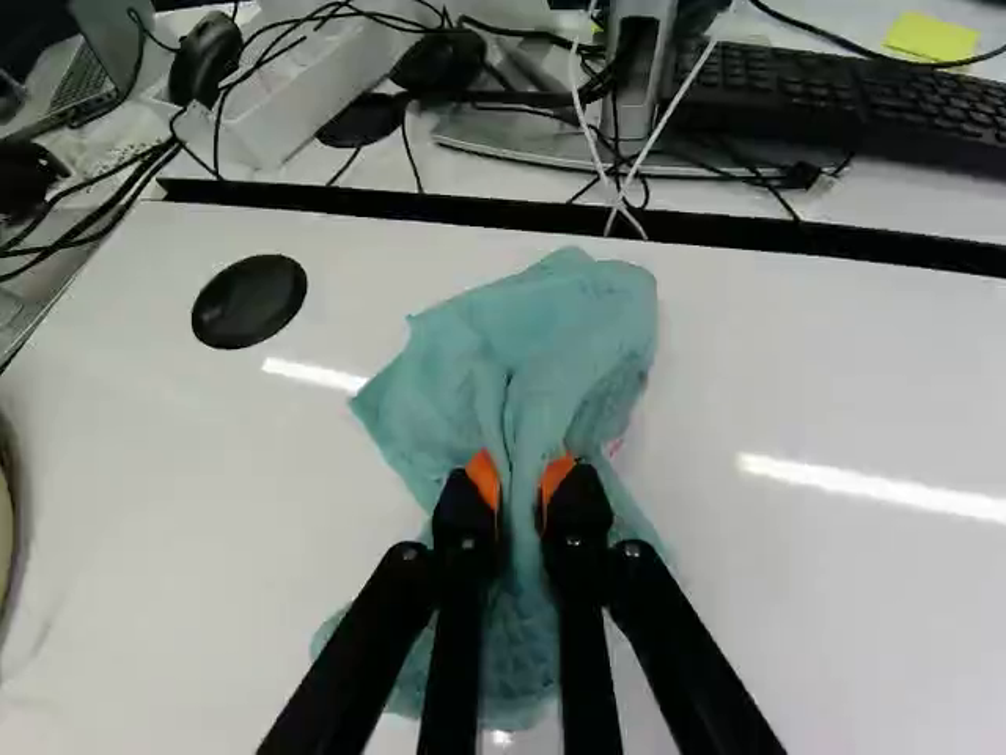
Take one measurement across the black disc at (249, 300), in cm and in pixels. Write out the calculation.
Physical span ≈ 9.0 cm
Edge pixels: (197, 336), (300, 267)
Apparent span = √((300 - 197)² + (336 - 267)²) = 124 px
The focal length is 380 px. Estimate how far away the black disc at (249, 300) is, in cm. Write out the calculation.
Depth = focal length · physical span / apparent span = 380 · 9.0 / 124 = 27.6 cm
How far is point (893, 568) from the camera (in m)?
0.177
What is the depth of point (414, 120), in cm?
35.7
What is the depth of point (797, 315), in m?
0.241
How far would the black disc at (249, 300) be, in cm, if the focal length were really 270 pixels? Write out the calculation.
Depth = focal length · physical span / apparent span = 270 · 9.0 / 124 = 19.6 cm
